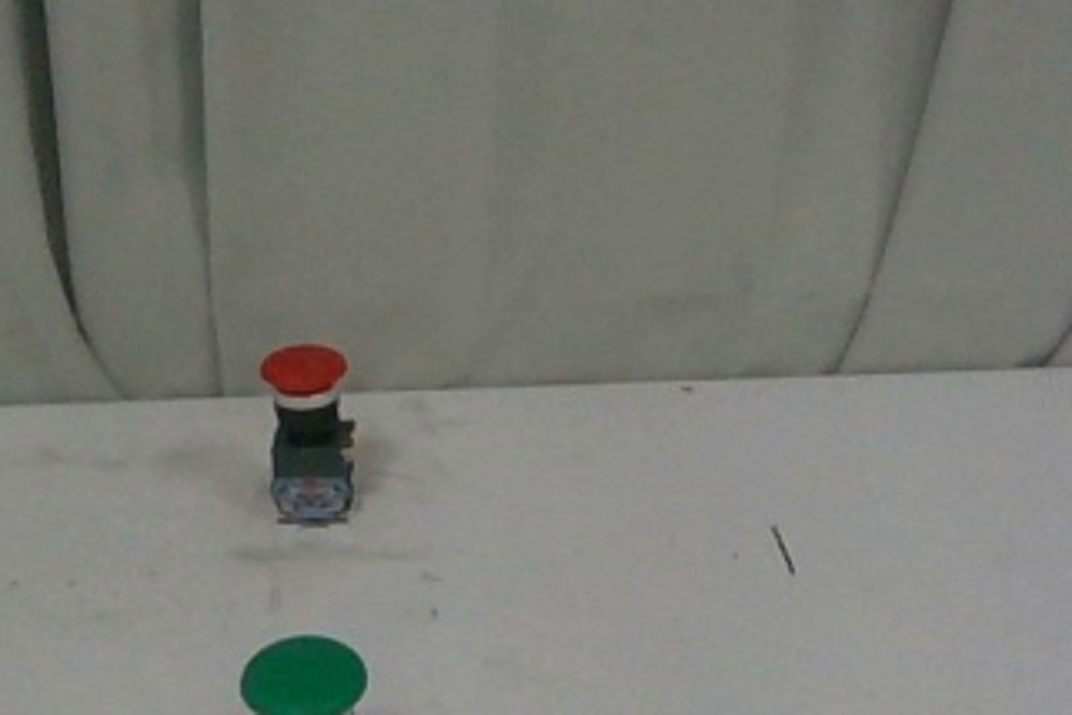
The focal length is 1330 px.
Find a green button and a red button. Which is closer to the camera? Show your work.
Green button: at (302, 679), depth ~ 40.2 cm
Red button: at (302, 369), depth ~ 58.5 cm
Depths: 40.2 < 58.5
Closer to the camera: green button
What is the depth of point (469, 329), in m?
0.695
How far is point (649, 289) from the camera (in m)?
0.683
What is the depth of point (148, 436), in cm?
68.7
